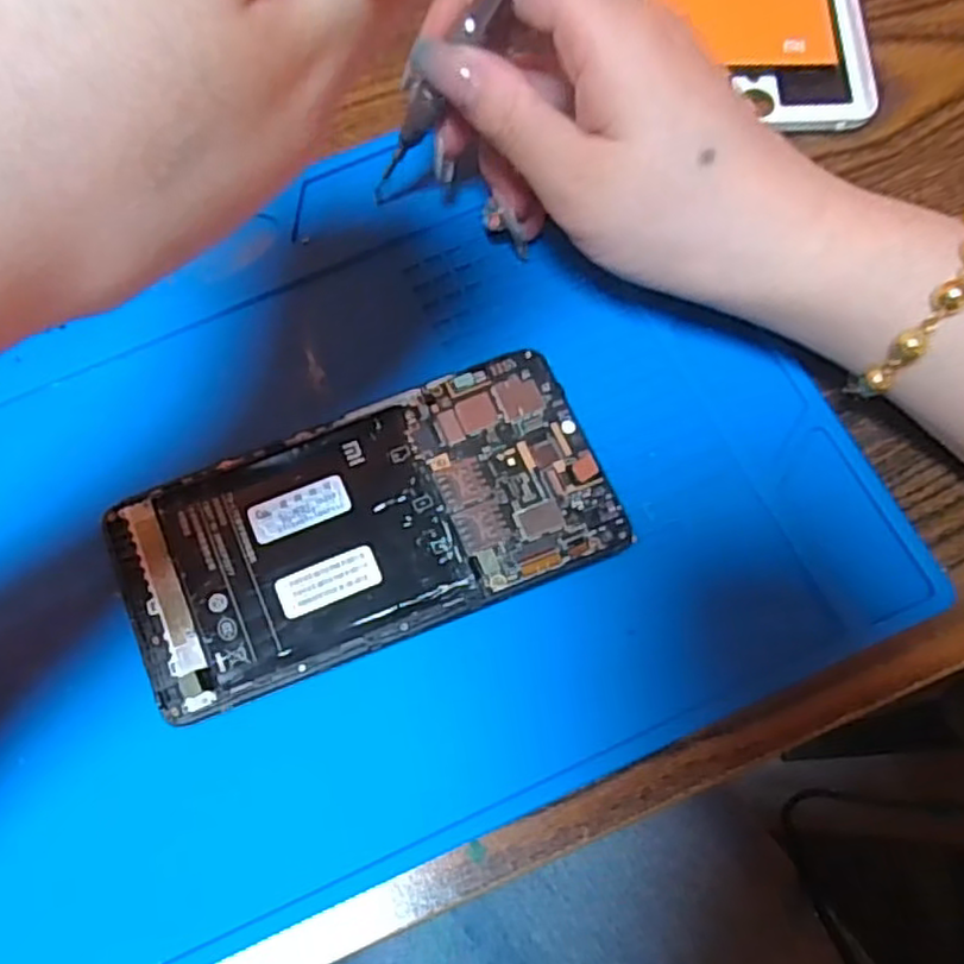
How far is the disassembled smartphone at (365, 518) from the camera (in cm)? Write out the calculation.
Edge pixels: (129, 625), (591, 447)
True span parallel to the image plane ≈ 15.1 cm
Apparent span = √((591 − 129)² + (625 − 447)²) = 495 px
Focal length ≈ 830 px
Depth = focal length × true span / apparent span = 830 × 15.1 / 495 = 25.3 cm
